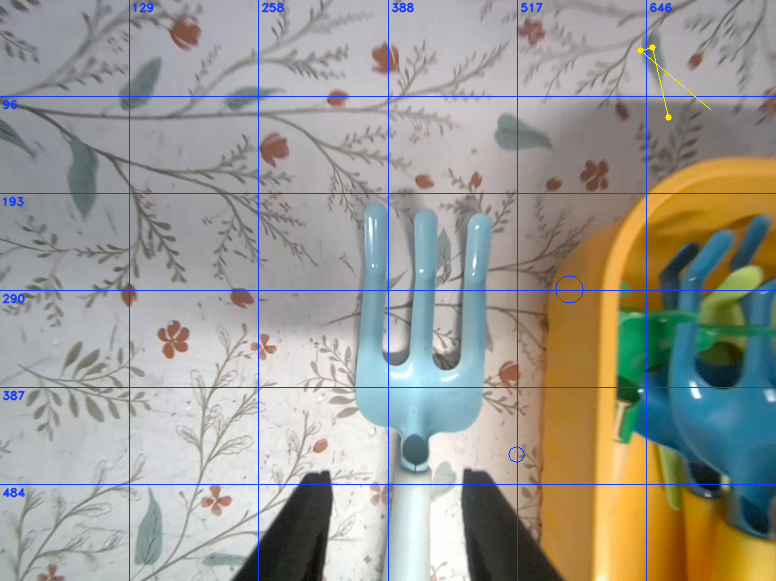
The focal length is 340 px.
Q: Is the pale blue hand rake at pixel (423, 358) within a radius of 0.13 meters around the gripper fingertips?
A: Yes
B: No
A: A
